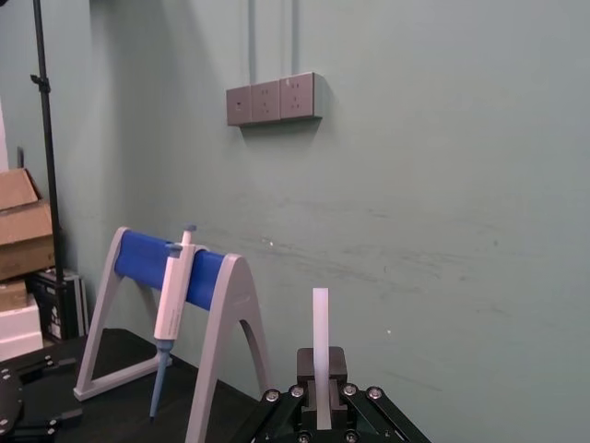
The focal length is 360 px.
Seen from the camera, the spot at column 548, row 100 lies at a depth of 0.523m.
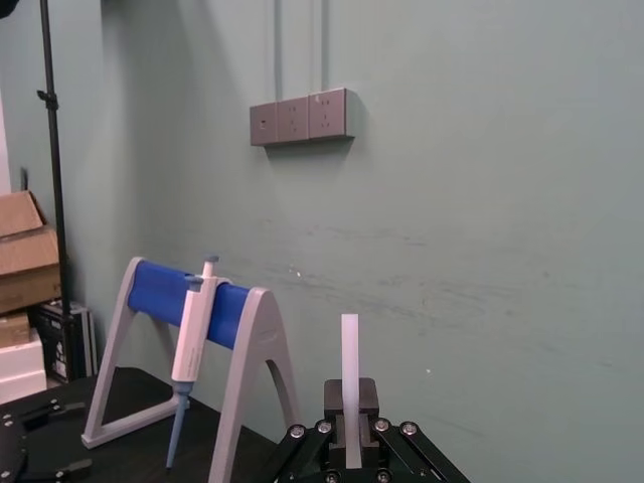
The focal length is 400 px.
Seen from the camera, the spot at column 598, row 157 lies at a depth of 0.530m.
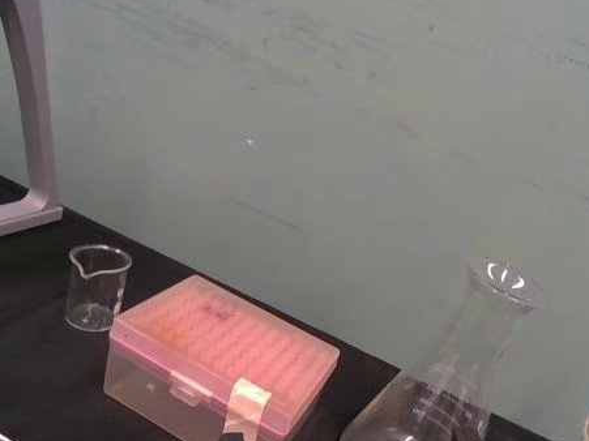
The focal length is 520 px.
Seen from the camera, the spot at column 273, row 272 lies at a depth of 0.740m.
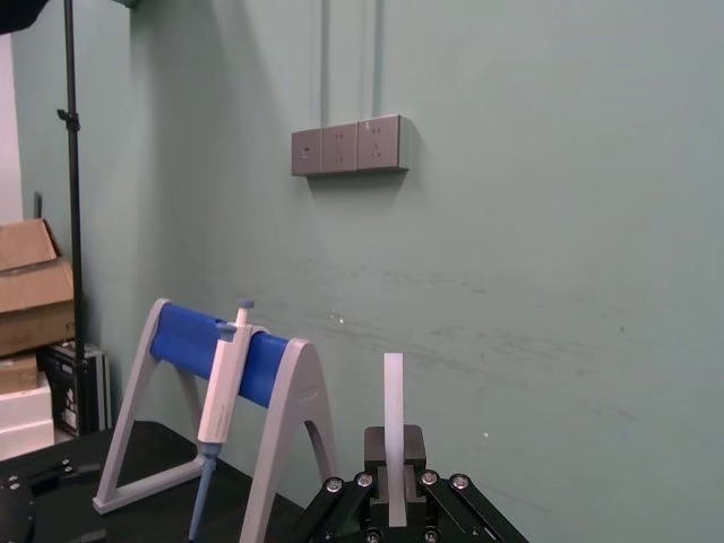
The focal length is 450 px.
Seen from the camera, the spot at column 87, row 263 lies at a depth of 1.665m.
